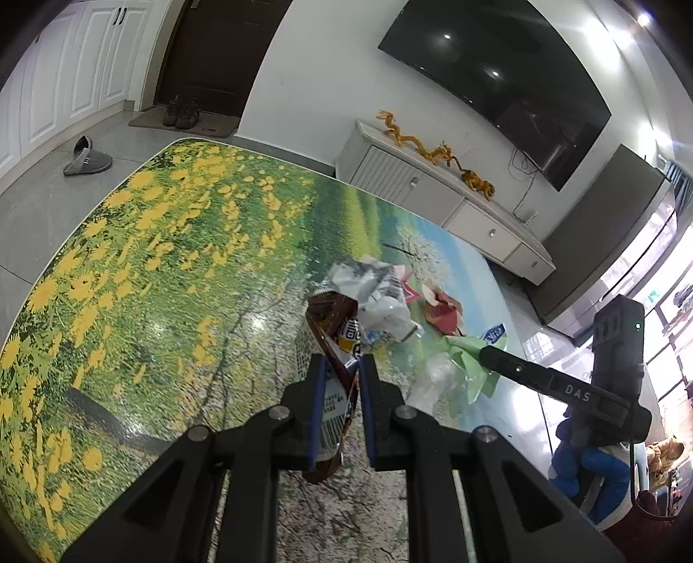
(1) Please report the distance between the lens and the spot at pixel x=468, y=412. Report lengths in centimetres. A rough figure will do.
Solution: 22 centimetres
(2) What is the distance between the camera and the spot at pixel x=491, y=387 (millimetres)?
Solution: 217 millimetres
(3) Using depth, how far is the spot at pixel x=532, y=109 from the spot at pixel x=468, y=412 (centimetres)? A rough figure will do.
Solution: 171 centimetres
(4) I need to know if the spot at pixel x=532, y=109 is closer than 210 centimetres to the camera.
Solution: yes
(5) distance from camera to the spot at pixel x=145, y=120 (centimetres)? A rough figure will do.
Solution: 113 centimetres
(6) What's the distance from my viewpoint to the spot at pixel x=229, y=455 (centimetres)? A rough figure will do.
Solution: 6 centimetres
